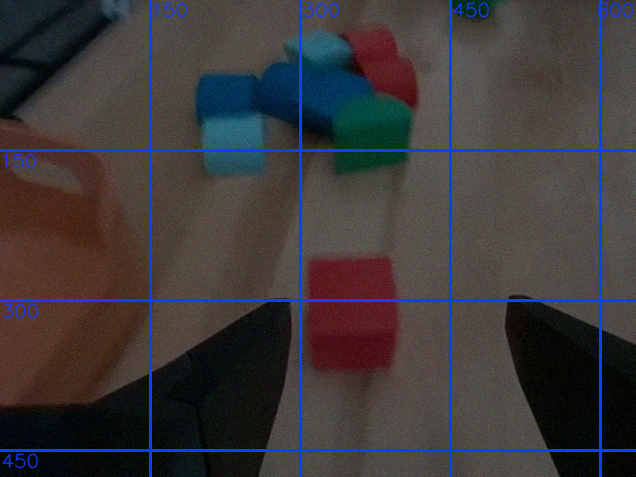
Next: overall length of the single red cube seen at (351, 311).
Around 0.040 metres.
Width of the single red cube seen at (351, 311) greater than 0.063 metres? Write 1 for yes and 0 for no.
0
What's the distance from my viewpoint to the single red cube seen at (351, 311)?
Around 0.137 metres.
